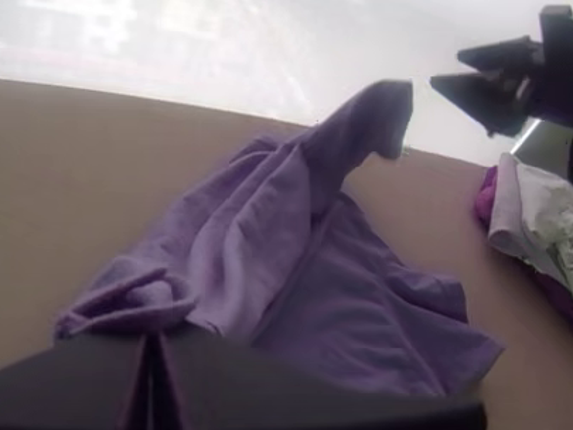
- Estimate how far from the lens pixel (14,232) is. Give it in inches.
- 13.8 inches
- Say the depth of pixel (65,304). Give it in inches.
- 13.3 inches
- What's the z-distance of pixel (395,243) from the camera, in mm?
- 589 millimeters
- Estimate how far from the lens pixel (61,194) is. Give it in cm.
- 39.8 centimeters
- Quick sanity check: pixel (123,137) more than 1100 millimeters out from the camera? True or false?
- false
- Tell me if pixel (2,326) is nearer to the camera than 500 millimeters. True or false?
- true
